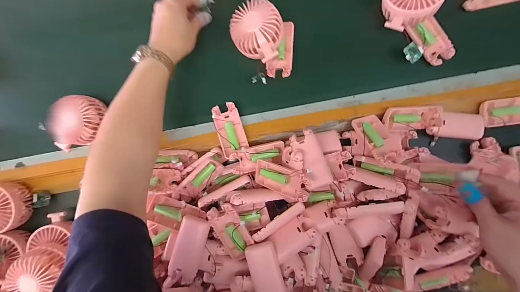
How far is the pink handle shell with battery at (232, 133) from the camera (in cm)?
38.8
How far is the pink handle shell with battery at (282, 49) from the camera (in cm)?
39.5
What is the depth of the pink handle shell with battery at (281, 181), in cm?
35.5
